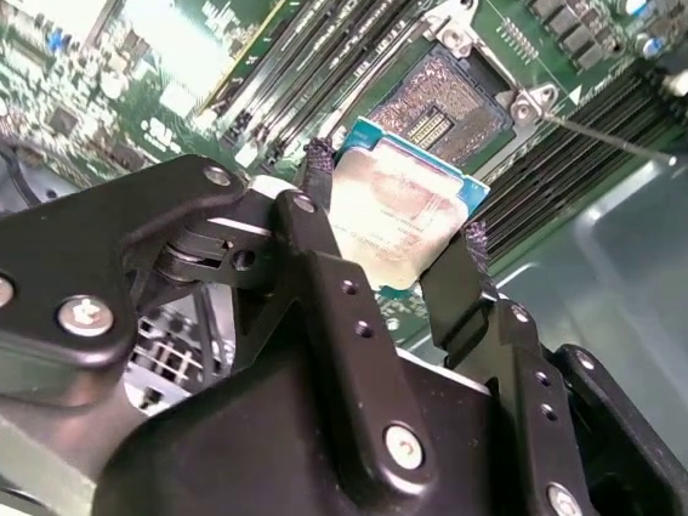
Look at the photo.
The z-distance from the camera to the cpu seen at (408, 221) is 145mm.
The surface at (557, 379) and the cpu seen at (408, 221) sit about 65mm from each other.
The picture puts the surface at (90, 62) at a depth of 211mm.
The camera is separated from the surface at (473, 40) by 197mm.
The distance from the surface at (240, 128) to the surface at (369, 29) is 70mm.
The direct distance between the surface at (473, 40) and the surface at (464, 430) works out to 170mm.
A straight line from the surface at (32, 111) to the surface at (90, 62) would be 41mm long.
